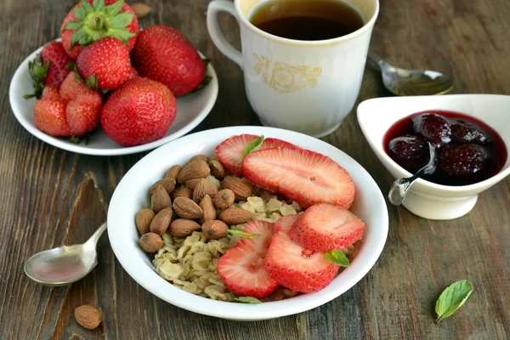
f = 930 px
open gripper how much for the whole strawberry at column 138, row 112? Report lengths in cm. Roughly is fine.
A grasp on the whole strawberry at column 138, row 112 requires a jaw opening of about 5 centimetres.
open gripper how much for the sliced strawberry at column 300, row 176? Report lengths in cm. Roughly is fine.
A grasp on the sliced strawberry at column 300, row 176 requires a jaw opening of about 3 centimetres.
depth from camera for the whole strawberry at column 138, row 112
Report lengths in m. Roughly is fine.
In this image, the depth of the whole strawberry at column 138, row 112 is roughly 0.61 metres.
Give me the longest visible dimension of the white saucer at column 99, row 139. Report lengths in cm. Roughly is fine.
In the real world, the longest dimension of the white saucer at column 99, row 139 is about 13 centimetres.
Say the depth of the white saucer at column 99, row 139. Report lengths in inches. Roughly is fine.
The white saucer at column 99, row 139 appears at a camera distance of 25 inches.
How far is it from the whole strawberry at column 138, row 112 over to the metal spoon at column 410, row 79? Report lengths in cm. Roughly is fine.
The real-world distance between the whole strawberry at column 138, row 112 and the metal spoon at column 410, row 79 is approximately 20 centimetres.
